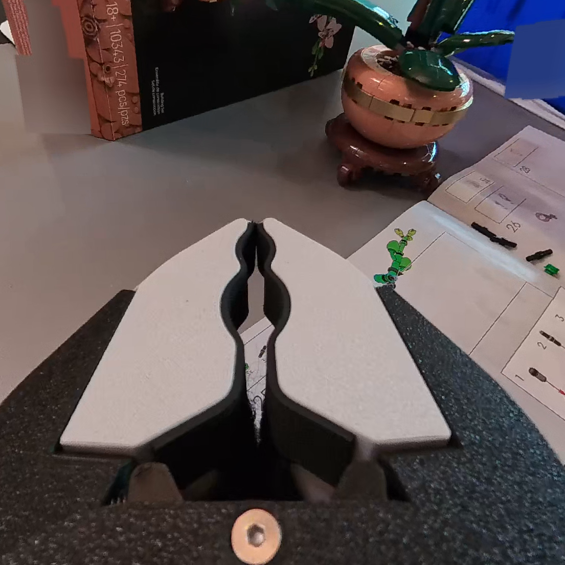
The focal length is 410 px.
* **the spot at (433, 281) depth beyond the spot at (372, 441):** 7 inches
* **the spot at (536, 564) camera depth:** 2 inches
* **the spot at (413, 452) depth:** 3 inches
* **the spot at (433, 281)–the spot at (413, 452) distance:** 7 inches
